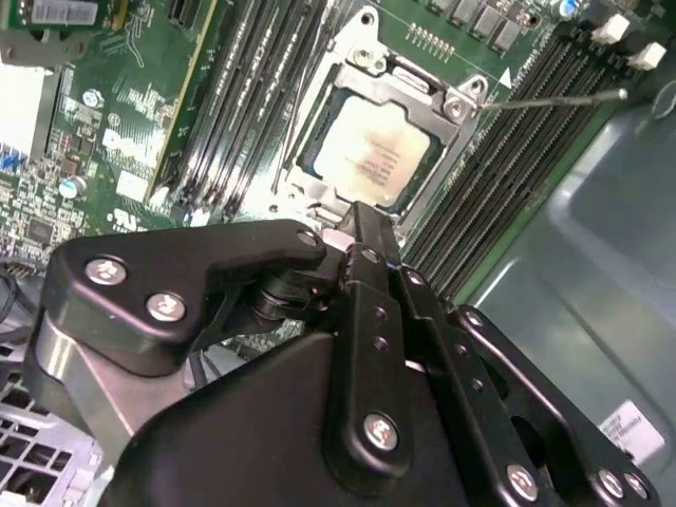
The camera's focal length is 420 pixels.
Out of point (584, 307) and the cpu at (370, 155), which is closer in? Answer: Point (584, 307)
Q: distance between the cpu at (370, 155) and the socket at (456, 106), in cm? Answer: 4.4 centimeters
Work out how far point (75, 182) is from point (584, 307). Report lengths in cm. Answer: 23.2 centimeters
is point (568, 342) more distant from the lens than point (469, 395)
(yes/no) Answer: Yes
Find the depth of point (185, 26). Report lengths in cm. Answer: 16.7 centimeters
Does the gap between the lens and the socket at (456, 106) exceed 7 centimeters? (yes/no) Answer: Yes
